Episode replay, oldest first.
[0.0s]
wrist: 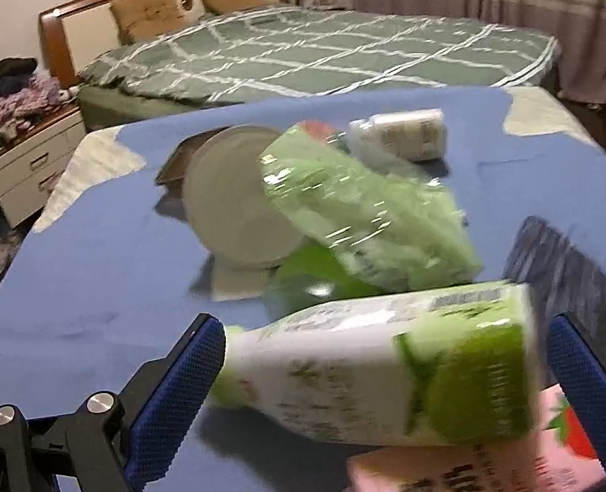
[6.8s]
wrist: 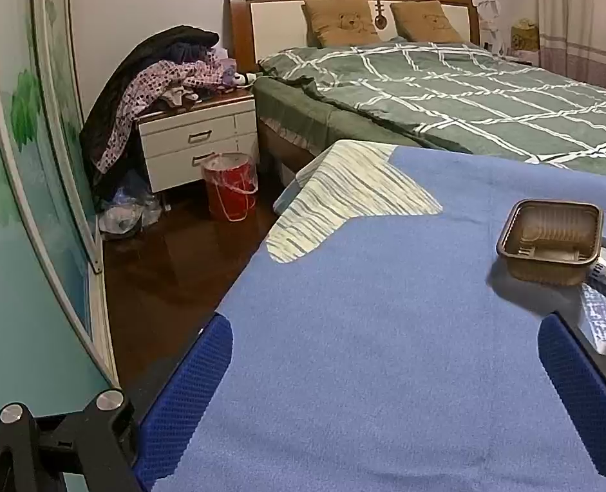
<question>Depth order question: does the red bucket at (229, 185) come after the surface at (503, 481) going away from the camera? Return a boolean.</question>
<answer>true</answer>
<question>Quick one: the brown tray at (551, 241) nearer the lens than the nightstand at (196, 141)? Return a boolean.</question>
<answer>true</answer>
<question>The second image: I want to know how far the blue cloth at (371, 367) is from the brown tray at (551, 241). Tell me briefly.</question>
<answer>roughly 16.8 cm</answer>
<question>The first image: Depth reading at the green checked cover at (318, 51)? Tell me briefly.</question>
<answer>The depth is 151.1 cm.</answer>
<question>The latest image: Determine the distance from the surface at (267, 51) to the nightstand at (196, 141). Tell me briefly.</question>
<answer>~70.9 cm</answer>
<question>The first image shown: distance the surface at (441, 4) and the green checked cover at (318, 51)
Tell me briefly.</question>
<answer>Looks like 177.8 cm.</answer>
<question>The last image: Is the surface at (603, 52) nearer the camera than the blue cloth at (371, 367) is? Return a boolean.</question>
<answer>false</answer>
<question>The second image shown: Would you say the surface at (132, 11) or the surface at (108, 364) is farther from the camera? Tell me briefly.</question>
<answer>The more distant is the surface at (132, 11).</answer>
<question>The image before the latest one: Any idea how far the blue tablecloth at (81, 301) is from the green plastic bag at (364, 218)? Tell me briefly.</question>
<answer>Looks like 22.1 cm.</answer>
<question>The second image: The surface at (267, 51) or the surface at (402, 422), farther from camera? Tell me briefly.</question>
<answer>The surface at (267, 51) is further.</answer>
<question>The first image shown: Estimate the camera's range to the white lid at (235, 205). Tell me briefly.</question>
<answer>Around 25.8 cm.</answer>
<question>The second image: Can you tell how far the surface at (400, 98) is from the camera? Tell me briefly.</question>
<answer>Looks like 133.3 cm.</answer>
